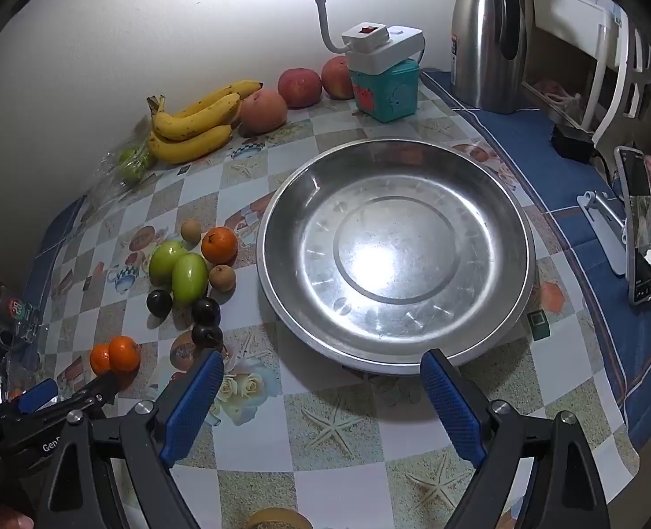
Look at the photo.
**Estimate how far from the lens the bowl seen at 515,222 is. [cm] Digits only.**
19.2

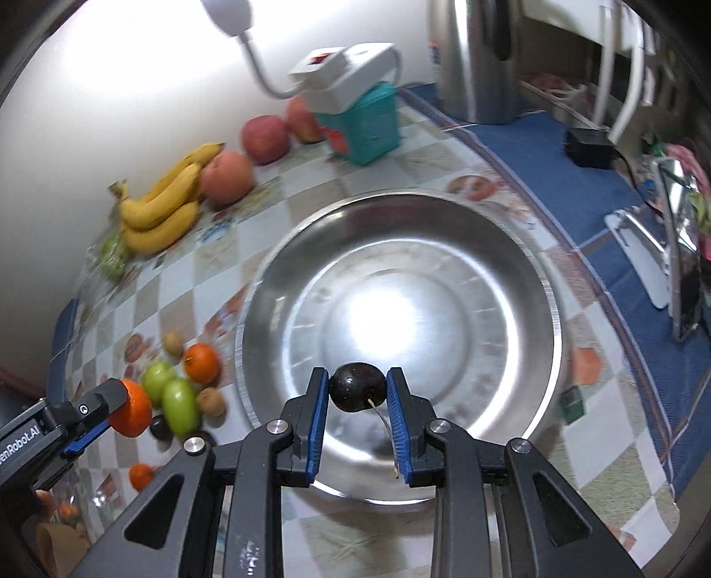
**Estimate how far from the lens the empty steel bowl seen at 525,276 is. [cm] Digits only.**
16.8

